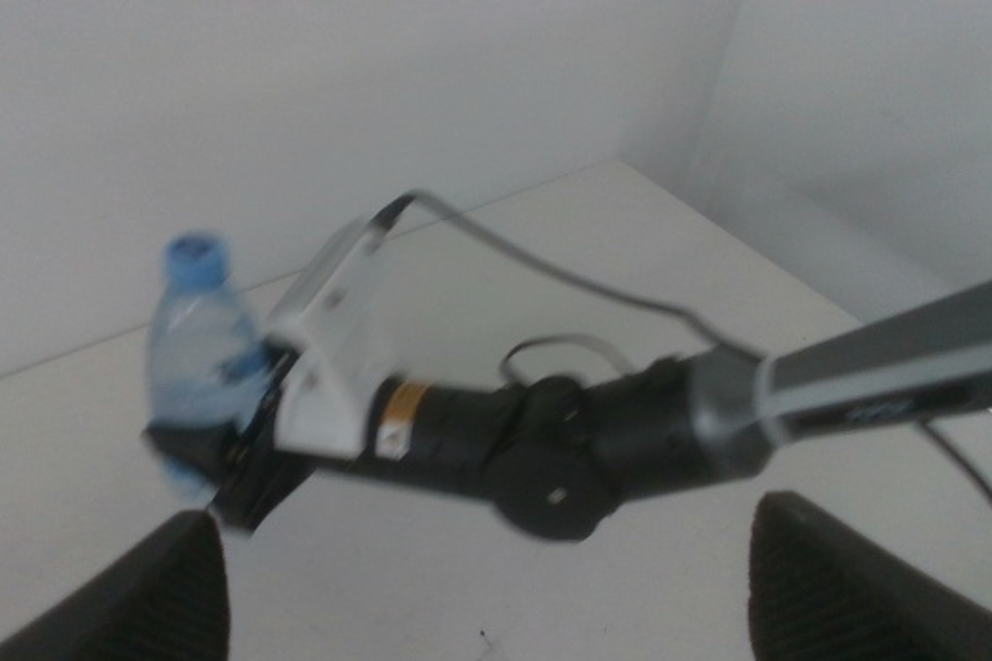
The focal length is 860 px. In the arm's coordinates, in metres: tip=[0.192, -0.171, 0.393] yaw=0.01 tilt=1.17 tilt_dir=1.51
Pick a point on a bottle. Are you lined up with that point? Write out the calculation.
Bottle: pixel (202, 344)
Going straight down, the gripper lands: below the picture
Error right in the picture ≈ -0.103 m
Error up in the picture ≈ 0.241 m
Picture right, in the arm's axes = (cos(yaw), sin(yaw)) = (cos(0.01), sin(0.01)) = (1.000, 0.010)
Picture up, in the arm's axes = (-sin(yaw), cos(yaw)) = (-0.010, 1.000)
Move = error right × picture right + error up × picture up = -0.103 × (1.000, 0.010) + 0.241 × (-0.010, 1.000) = (-0.105, 0.240) m
Target = tip + move = (0.192, -0.171) + (-0.105, 0.240) = (0.087, 0.069) m
Length of the move = √((-0.105)² + 0.240²) = 0.262 m
Lined up (within 0.02 m)? 0.262 ≥ 0.02, so no
